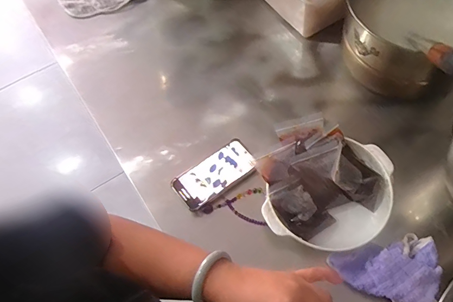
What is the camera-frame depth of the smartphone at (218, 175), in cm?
64.6
